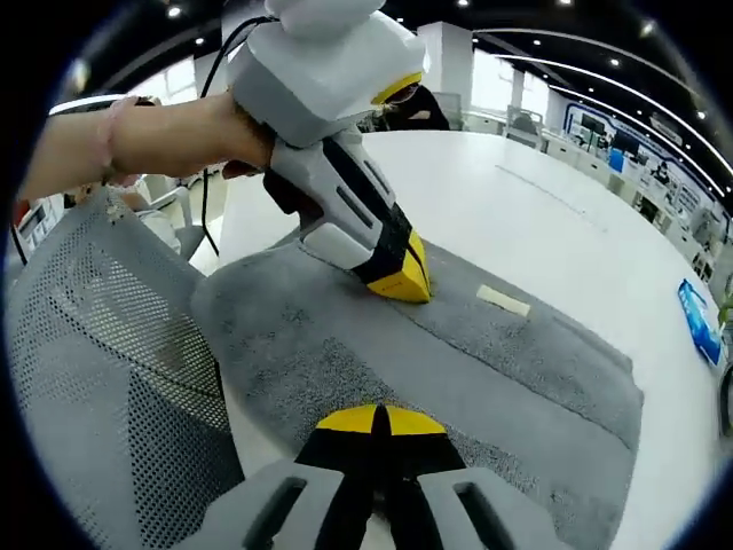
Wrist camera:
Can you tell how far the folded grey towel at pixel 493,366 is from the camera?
12.9 cm
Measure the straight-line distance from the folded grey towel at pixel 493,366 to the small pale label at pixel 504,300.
5.7 cm
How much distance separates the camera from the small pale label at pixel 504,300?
16.3 cm
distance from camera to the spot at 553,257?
22.2 cm
